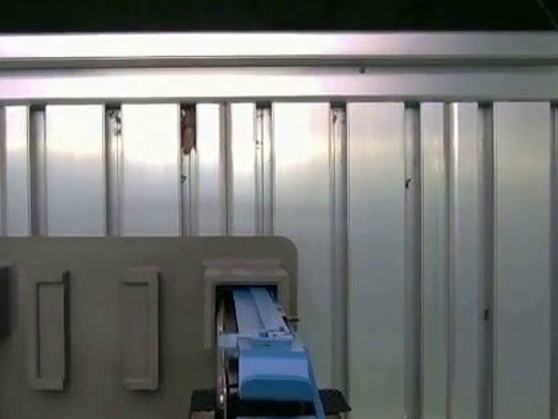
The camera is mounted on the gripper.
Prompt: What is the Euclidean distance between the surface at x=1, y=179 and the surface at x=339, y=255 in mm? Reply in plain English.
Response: Measured in 3D, the distance from the surface at x=1, y=179 to the surface at x=339, y=255 is 185 mm.

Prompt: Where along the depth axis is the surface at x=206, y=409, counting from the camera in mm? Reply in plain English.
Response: The camera sees the surface at x=206, y=409 at a depth of 142 mm.

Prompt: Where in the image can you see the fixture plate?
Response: x=94, y=287

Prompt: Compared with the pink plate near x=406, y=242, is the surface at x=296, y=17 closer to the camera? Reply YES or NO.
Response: I can't see the pink plate here.

